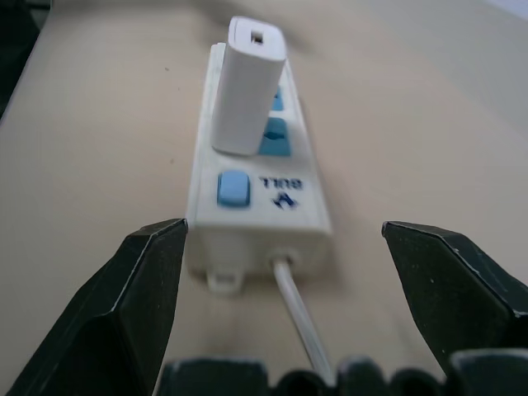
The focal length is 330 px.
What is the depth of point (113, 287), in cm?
6.1
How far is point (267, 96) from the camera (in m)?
0.129
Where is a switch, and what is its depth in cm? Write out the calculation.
Location: (233, 181)
Edges: (218, 188), (249, 188)
Span in pixels = 249 − 218 = 31 px
True span ≈ 1.2 cm
Distance from the camera = focal length × true span ÷ span in pixels = 330 × 1.2 ÷ 31 = 12.8 cm
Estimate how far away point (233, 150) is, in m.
0.144
